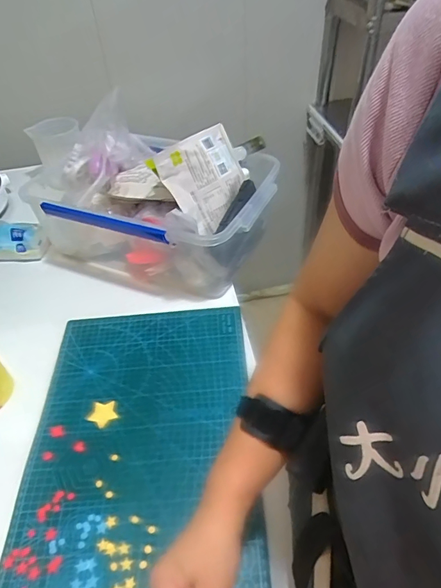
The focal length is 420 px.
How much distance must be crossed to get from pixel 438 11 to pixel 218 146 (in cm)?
55.6

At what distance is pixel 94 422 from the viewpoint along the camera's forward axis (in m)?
0.592

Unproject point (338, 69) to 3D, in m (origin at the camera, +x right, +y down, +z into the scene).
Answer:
(0.344, -0.654, 1.214)

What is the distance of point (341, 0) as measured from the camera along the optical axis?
1.071 meters

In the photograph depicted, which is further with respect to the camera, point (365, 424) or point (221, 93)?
point (221, 93)

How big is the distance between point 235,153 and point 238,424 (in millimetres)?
559

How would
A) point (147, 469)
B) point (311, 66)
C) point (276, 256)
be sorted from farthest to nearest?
point (276, 256) → point (311, 66) → point (147, 469)

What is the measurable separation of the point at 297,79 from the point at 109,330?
3.626 feet

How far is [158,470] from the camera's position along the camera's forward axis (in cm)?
53.8

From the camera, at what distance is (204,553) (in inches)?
13.28

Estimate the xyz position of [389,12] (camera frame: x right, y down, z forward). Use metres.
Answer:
(0.380, -0.633, 0.938)

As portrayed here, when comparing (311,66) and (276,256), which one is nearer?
(311,66)

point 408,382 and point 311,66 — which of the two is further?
point 311,66

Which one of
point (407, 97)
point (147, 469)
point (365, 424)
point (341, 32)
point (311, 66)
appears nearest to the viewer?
point (407, 97)

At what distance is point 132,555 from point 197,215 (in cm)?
49.3

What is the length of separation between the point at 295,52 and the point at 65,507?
1368mm

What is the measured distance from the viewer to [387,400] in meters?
0.237

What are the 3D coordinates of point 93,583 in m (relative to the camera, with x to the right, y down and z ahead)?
(-0.137, 0.311, 0.448)

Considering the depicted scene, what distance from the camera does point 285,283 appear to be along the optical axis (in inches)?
74.71

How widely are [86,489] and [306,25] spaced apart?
4.584ft

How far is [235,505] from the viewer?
356 millimetres

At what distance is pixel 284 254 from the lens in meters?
1.845

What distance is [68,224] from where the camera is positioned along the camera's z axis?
0.820m
